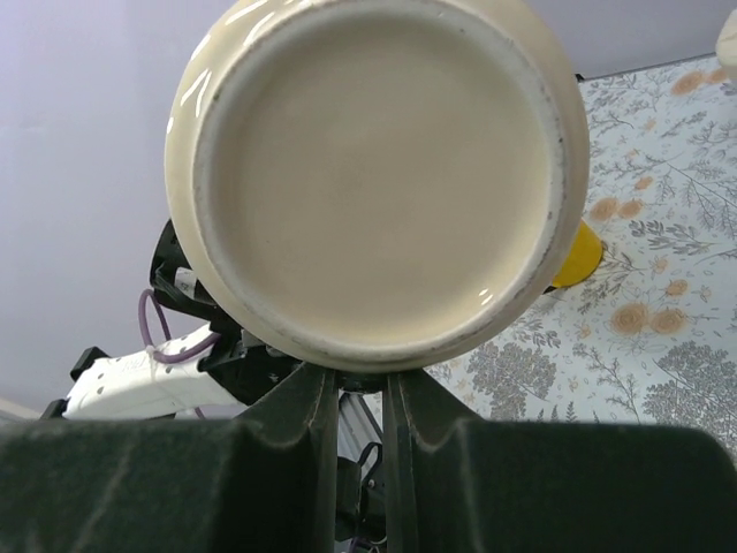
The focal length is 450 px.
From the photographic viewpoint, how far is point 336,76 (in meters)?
0.074

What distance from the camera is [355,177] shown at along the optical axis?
0.081 metres

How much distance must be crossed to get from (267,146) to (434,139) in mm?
29

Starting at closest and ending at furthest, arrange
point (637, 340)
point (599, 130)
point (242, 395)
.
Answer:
point (242, 395) < point (637, 340) < point (599, 130)

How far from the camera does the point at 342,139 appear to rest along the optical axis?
0.078 meters

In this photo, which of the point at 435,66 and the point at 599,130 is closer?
the point at 435,66

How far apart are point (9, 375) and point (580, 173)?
923mm

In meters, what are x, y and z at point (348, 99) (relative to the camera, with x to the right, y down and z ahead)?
(-0.003, -0.030, 0.075)

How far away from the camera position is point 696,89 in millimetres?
584

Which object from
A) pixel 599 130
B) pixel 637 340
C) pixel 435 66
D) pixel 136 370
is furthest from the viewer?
pixel 599 130

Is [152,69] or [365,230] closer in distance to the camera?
[365,230]

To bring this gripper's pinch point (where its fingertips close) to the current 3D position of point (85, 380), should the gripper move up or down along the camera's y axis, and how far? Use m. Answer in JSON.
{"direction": "down", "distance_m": 0.075}

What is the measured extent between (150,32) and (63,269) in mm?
381

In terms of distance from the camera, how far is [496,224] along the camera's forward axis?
86 mm

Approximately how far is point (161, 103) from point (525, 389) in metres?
0.651

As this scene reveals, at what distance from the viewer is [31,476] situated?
0.031 m

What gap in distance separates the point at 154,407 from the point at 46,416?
4.02 inches

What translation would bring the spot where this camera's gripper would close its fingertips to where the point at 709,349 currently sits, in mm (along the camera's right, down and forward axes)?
(313, 43, 260)

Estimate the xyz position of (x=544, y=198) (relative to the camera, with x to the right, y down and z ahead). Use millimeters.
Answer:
(33, -15, 84)

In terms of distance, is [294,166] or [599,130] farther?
[599,130]

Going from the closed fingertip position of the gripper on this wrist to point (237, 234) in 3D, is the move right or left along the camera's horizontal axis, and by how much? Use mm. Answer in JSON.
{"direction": "left", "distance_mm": 23}

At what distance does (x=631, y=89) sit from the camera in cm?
68.6

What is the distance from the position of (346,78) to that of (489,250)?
0.041m

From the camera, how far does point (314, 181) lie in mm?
82

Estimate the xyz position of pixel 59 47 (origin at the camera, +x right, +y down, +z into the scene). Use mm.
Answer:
(-431, -325, 623)

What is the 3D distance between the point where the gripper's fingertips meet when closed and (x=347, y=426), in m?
0.743

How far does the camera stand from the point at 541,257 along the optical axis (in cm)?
8.9
